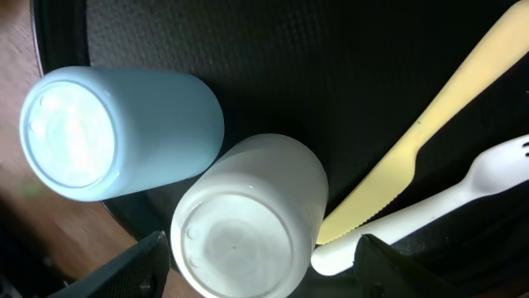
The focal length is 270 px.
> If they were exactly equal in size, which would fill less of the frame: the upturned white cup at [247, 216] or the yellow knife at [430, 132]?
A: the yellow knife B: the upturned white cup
A
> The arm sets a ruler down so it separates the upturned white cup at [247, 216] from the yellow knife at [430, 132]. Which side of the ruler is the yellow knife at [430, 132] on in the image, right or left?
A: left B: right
B
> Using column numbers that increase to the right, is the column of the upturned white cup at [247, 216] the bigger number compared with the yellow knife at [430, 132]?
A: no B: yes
A
